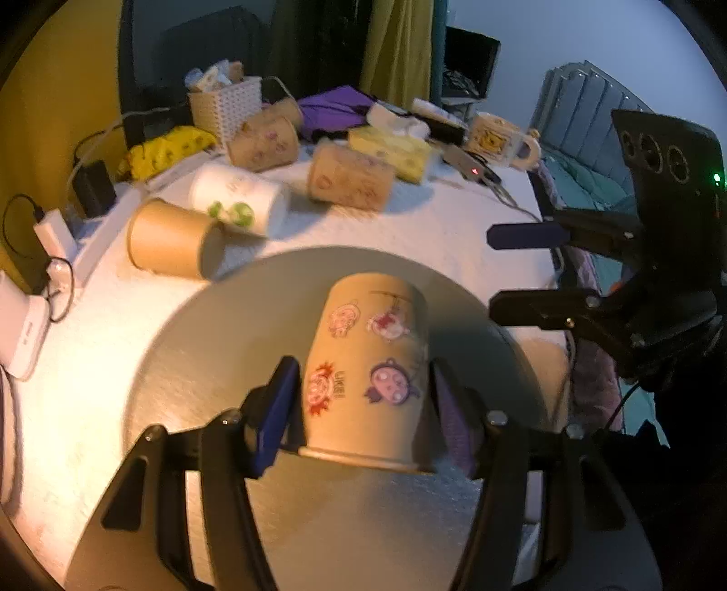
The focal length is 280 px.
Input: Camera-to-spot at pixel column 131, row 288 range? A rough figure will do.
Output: 20 centimetres
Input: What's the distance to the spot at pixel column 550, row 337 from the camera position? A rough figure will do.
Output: 22 centimetres
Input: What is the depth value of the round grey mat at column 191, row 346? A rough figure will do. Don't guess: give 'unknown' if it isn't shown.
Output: 18 centimetres
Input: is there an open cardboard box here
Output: no
